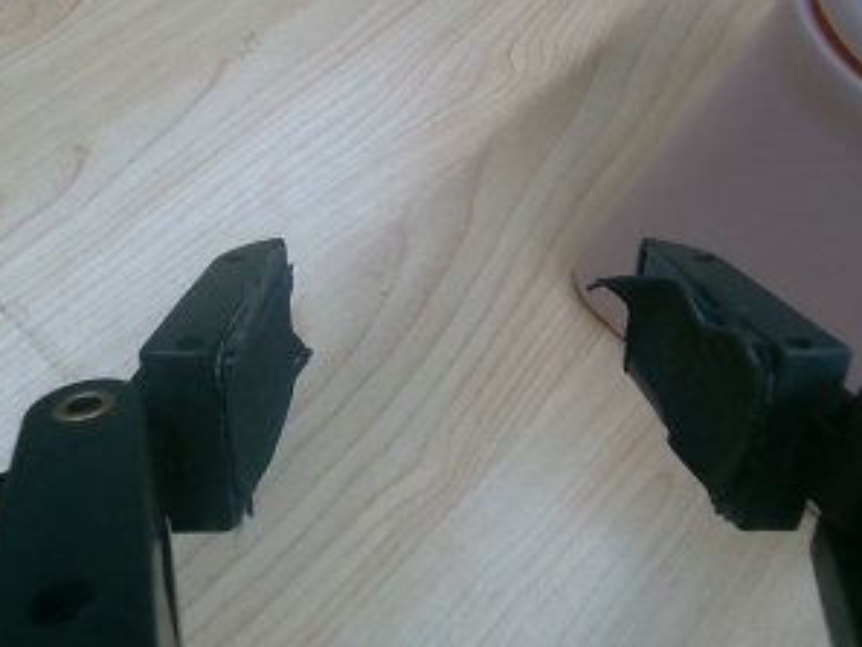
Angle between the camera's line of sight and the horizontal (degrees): 66
